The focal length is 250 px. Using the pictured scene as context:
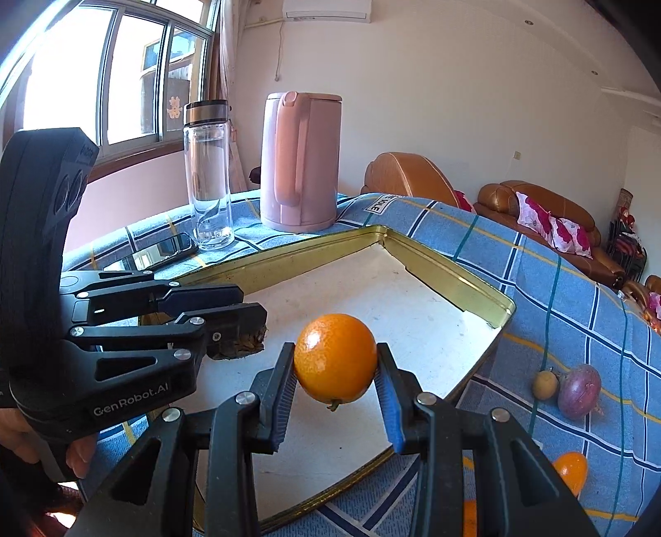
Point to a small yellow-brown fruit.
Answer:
(544,384)

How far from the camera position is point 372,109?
6.218 feet

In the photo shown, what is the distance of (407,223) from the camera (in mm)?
371

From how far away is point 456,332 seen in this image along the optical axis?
223mm

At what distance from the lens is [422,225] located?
0.361 meters

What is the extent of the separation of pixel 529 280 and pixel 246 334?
0.341m

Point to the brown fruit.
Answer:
(244, 345)

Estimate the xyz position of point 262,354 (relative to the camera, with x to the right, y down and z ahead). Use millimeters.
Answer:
(-56, 55, 189)

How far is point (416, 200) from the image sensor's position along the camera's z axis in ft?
1.299

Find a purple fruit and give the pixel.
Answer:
(578, 390)

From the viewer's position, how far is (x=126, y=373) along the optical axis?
61 mm

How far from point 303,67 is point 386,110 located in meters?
0.891

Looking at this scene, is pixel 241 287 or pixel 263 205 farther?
pixel 263 205

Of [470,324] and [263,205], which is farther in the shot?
[263,205]

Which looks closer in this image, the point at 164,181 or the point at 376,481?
the point at 376,481

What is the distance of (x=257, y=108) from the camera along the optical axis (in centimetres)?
191.6

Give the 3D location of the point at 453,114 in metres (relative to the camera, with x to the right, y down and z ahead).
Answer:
(1.141, -1.622, 1.816)

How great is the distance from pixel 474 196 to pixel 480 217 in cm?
241.1

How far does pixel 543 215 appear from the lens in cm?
166.2

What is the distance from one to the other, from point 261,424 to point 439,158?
102.76 inches
